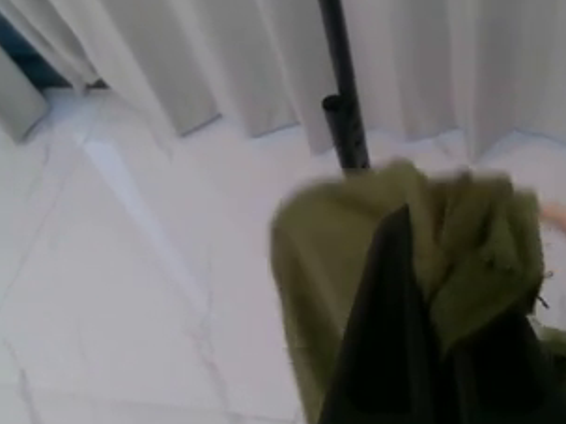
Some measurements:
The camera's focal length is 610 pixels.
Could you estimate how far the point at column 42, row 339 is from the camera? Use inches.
58.8 inches
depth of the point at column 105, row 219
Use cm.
164.6 centimeters
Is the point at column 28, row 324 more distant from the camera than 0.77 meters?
yep
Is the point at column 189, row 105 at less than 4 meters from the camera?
yep
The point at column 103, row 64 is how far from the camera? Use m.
1.683 meters
